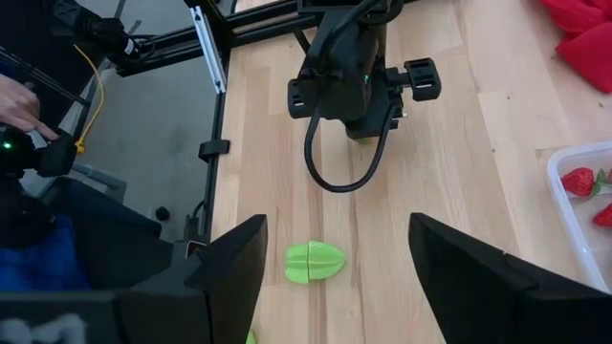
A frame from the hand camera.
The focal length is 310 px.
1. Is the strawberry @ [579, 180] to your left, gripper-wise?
No.
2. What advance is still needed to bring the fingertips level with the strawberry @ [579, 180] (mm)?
226 millimeters.
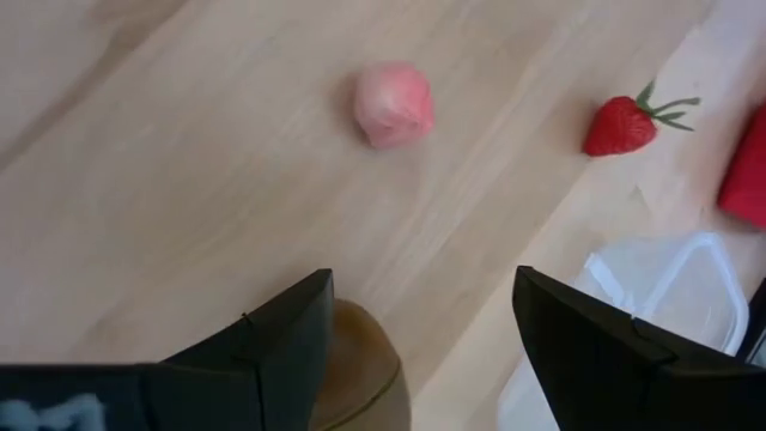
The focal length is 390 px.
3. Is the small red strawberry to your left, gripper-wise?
No.
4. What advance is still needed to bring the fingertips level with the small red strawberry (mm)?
109 millimeters.
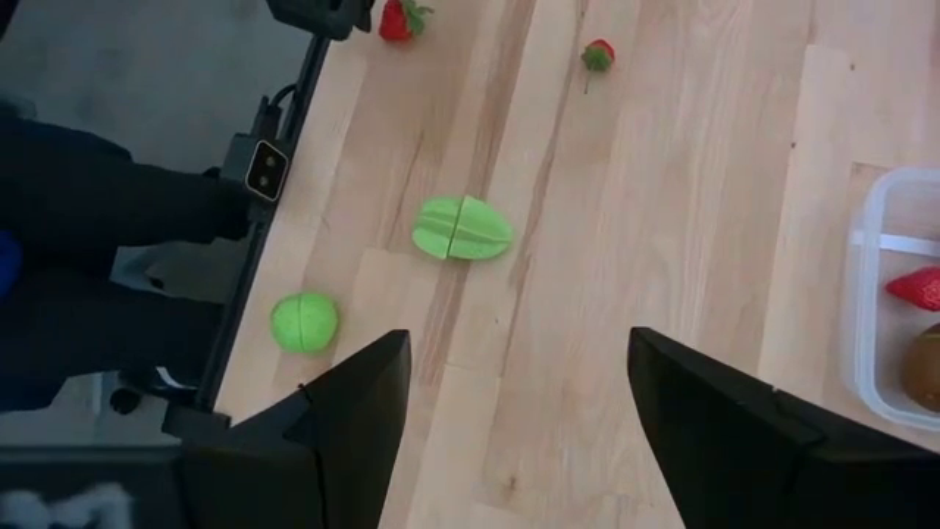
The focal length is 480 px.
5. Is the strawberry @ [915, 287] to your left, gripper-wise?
No.
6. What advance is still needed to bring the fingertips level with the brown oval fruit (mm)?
180 millimeters.
